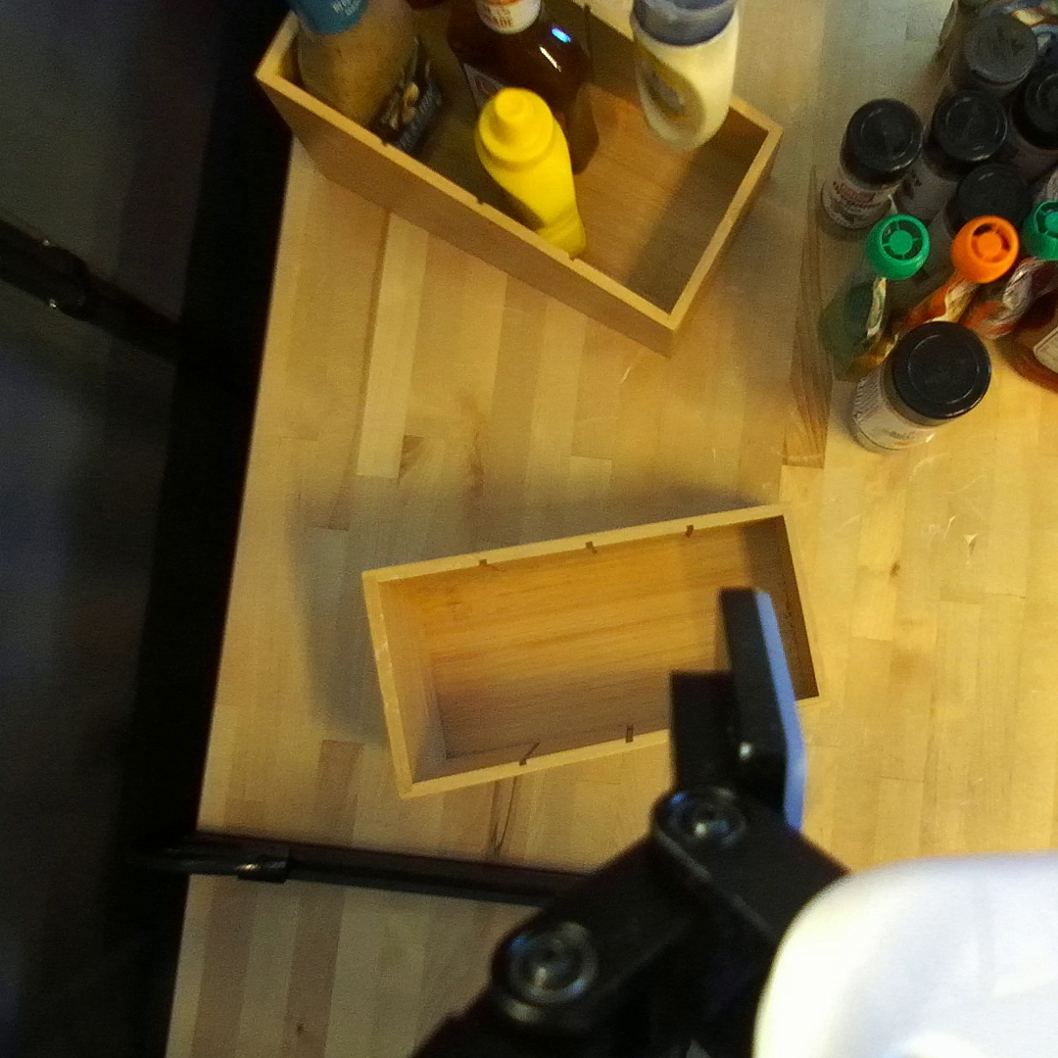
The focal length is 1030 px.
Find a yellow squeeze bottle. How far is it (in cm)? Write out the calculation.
Location: (530, 174)
Edge pixels: (504, 191), (570, 154)
Span in pixels = sqrt((570 - 504)**2 + (191 - 154)**2) = 76 px
Actual span ~ 4.2 cm
Distance = focal length * actual span / span in pixels = 1030 * 4.2 / 76 = 56.9 cm
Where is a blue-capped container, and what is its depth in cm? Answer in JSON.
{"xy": [357, 56], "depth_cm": 55.9}
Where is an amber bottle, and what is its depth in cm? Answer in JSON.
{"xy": [539, 74], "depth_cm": 57.5}
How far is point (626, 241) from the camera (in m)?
0.688
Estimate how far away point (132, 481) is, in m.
0.825
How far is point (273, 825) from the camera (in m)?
0.672
